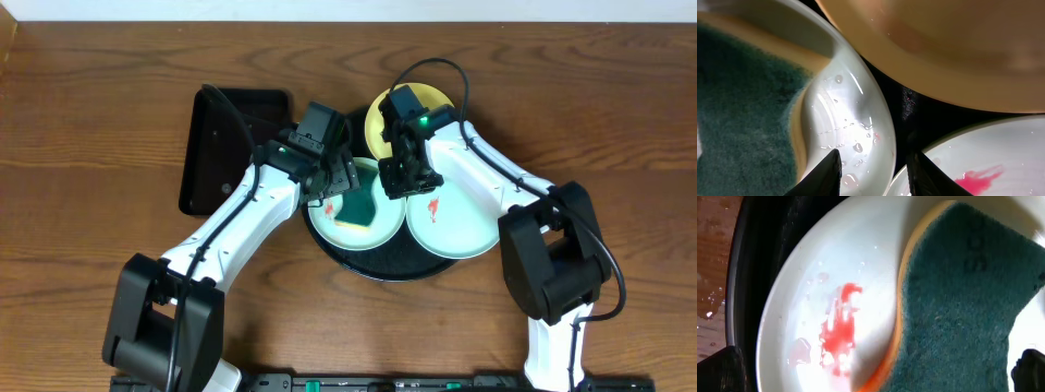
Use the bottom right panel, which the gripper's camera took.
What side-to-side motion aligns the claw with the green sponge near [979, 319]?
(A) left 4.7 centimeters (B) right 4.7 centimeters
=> (B)
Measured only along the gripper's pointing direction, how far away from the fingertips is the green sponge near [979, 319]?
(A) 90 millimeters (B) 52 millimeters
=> (B)
